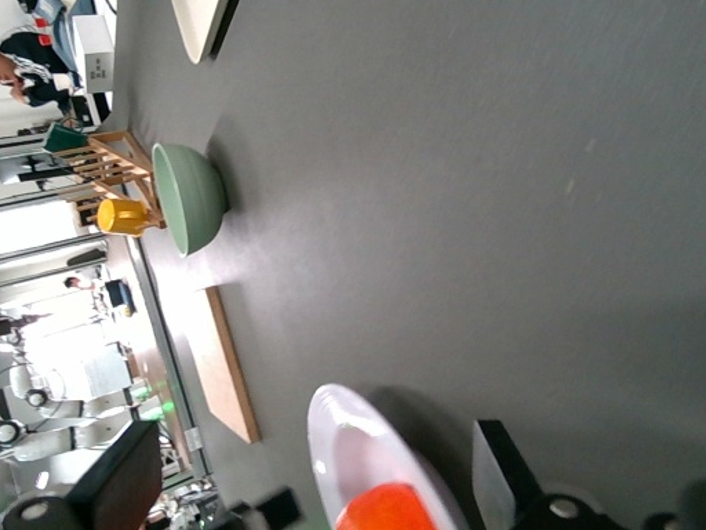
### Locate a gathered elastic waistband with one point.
not found

### When you look at this picture and think about how far things are from the camera, which would you say is nearer, the plate at (337, 438) or point (637, 326)?
point (637, 326)

